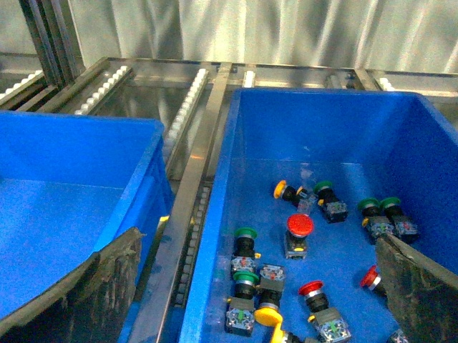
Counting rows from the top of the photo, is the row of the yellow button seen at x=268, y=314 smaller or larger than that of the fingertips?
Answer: larger
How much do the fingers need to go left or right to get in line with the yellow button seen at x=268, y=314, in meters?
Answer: right: 0.042 m
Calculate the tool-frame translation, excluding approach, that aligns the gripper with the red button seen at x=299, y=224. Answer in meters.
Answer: right: 0.103 m, down: 0.222 m
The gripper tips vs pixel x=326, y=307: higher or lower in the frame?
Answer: higher
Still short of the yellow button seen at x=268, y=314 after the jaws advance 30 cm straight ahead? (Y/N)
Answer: N
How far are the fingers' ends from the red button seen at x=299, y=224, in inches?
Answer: 14.4 in
